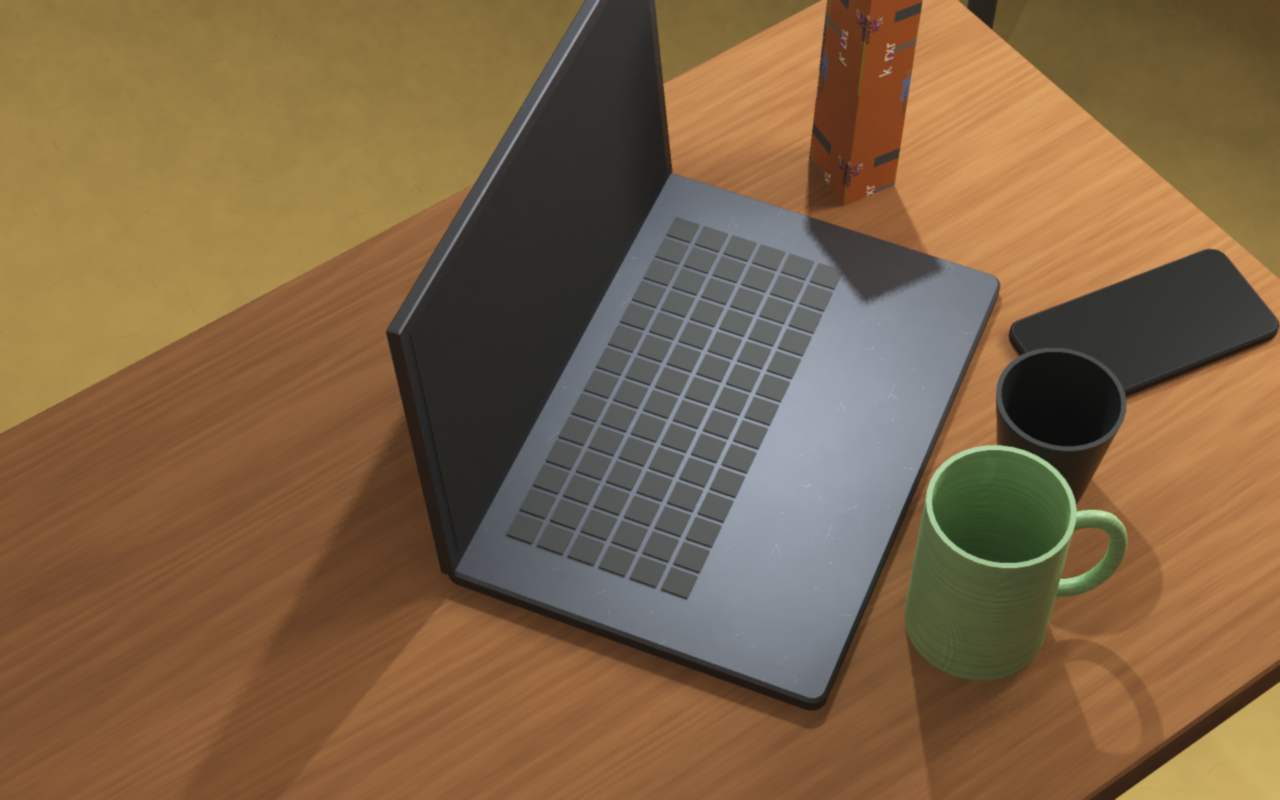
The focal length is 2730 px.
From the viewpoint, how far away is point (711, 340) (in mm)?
1648

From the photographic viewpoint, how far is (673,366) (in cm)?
163.5

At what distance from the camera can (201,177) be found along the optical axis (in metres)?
2.648

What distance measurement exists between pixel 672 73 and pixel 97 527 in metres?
1.300

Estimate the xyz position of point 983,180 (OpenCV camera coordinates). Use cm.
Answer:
(22.0, -14.1, 175.1)

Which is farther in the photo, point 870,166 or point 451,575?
point 870,166

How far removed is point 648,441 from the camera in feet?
5.249

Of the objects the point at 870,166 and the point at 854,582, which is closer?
the point at 854,582

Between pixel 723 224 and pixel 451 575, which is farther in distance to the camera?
pixel 723 224

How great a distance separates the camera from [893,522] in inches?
61.78

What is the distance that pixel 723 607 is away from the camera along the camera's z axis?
153.0 centimetres

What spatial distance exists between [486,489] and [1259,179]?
4.452 feet

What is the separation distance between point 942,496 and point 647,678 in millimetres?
192

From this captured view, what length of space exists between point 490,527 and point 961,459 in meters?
0.275

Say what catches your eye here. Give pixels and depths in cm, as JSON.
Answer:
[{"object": "mug", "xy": [998, 524], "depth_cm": 153.2}, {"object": "laptop", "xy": [671, 385], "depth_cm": 162.5}]

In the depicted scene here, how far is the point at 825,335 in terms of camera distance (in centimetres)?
165.3

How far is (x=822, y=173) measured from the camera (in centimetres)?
174.5

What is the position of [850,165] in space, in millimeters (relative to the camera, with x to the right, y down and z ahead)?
(131, -146, 1704)
